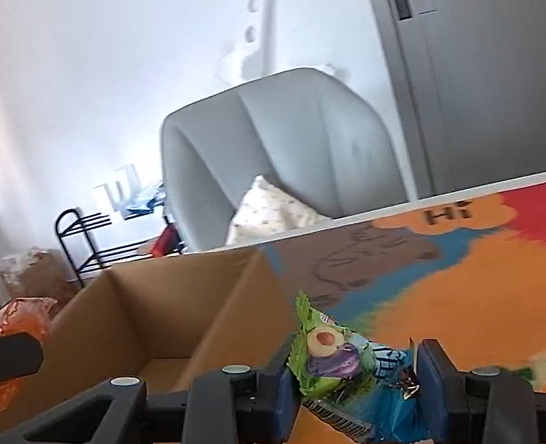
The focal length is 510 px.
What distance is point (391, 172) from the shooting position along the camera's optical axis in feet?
3.326

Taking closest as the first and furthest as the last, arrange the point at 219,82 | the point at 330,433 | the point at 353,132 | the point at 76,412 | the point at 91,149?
the point at 76,412
the point at 330,433
the point at 353,132
the point at 219,82
the point at 91,149

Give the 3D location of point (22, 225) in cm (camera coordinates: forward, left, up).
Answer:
(260.4, 139.4, -1.6)

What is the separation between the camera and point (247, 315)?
325mm

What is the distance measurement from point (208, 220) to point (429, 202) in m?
0.463

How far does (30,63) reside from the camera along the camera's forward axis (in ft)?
7.252

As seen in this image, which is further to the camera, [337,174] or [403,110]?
[403,110]

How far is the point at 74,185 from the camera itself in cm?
242.0

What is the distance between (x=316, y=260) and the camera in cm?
56.0

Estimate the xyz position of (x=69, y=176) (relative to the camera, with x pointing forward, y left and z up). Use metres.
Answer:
(2.405, 1.017, 0.221)

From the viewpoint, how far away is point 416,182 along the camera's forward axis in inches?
80.16

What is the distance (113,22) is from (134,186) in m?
0.736

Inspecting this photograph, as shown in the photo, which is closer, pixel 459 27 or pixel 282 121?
pixel 282 121

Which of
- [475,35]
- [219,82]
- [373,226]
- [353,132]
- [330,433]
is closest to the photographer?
[330,433]

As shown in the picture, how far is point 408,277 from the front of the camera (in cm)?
46.3

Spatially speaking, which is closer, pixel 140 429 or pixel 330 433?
pixel 140 429

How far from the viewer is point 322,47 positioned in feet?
6.259

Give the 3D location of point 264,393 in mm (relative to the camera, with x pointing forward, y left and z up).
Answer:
(101, 2, -35)

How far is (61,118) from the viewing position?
2.290 meters

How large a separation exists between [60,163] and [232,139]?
1.680m

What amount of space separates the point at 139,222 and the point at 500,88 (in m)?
1.640

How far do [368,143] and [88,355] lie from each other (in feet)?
2.507

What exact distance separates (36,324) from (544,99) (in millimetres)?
2036
